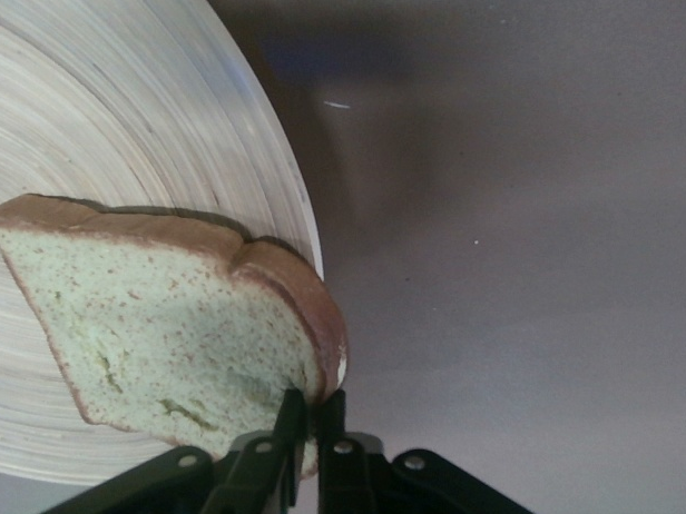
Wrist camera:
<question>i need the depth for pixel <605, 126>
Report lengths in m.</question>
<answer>0.148</answer>
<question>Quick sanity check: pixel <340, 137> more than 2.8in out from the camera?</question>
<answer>yes</answer>
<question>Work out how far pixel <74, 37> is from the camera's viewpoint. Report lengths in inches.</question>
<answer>5.4</answer>
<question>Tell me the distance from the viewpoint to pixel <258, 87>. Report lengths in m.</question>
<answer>0.136</answer>
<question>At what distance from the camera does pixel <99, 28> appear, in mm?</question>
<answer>134</answer>
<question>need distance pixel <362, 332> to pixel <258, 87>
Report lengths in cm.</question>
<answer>12.4</answer>
